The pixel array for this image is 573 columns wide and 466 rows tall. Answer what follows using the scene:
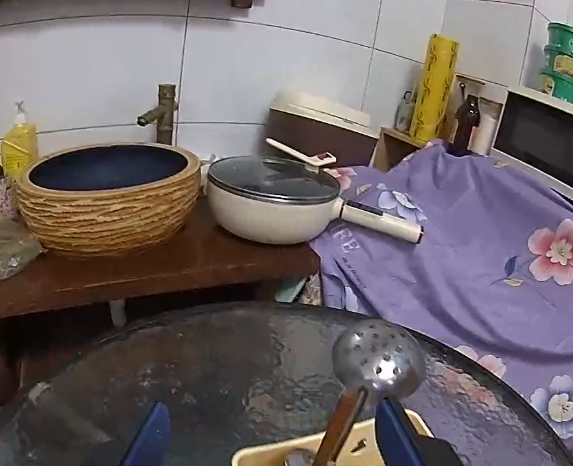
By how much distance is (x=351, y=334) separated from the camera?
265 mm

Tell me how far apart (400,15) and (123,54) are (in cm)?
89.4

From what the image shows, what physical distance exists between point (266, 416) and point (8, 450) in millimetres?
313

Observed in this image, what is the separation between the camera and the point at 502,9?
1.023 metres

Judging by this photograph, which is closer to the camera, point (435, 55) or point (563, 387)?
point (563, 387)

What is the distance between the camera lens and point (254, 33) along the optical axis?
1.016 metres

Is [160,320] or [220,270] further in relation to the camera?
[220,270]

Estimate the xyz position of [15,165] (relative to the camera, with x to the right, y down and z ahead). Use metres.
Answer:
(-0.642, -0.190, 0.782)

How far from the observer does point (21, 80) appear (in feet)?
2.546

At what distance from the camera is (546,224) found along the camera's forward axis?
2.706 ft

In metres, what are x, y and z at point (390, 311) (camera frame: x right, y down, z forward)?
(0.223, 0.162, 0.807)

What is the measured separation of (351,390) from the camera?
0.799 ft

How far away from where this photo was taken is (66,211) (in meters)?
0.592

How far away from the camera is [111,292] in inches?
25.01

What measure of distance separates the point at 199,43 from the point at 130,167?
1.270ft

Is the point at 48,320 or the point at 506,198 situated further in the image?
the point at 506,198

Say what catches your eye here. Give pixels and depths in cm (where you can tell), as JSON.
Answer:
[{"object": "lidded cream pan", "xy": [268, 197], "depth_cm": 74.4}, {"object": "round glass table", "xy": [179, 381]}, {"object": "microwave", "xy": [572, 155], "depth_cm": 82.5}, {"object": "woven basin", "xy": [111, 204], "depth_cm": 61.0}, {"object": "purple floral cloth", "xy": [500, 285], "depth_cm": 81.2}, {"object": "steel slotted spoon", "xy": [378, 358], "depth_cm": 24.8}]

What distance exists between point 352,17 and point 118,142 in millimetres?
793
